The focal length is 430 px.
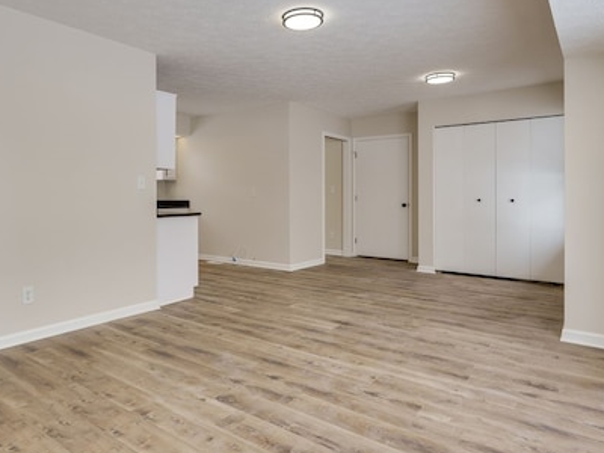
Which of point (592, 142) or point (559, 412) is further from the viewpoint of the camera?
point (592, 142)

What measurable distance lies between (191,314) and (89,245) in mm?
1110

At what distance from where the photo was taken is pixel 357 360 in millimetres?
3031

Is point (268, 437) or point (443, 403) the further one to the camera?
point (443, 403)

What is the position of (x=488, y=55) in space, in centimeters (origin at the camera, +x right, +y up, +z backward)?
(173, 163, -424)

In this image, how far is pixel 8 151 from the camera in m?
2.82

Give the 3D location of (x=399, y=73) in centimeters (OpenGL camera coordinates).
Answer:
(104, 168, -478)

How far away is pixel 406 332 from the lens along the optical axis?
12.0 ft

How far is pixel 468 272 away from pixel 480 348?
3.07 meters

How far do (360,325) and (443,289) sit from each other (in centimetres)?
192

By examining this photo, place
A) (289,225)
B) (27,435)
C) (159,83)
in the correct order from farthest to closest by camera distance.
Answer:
(289,225)
(159,83)
(27,435)

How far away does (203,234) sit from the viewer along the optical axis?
7139 millimetres

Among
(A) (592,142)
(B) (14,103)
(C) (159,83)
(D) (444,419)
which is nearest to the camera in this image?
(D) (444,419)

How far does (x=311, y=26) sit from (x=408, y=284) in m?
3.44

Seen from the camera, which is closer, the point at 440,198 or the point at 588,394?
the point at 588,394

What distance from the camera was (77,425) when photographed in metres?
2.04

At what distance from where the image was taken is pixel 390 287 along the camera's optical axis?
17.6 ft

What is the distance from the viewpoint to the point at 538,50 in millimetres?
4126

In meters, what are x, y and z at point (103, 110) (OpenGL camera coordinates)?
(-1.69, 0.98, -3.44)

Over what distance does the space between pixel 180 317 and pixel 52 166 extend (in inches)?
66.3

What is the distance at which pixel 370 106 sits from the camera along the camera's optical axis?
6.58 m

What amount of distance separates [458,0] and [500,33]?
89 cm

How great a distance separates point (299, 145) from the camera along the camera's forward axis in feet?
20.6
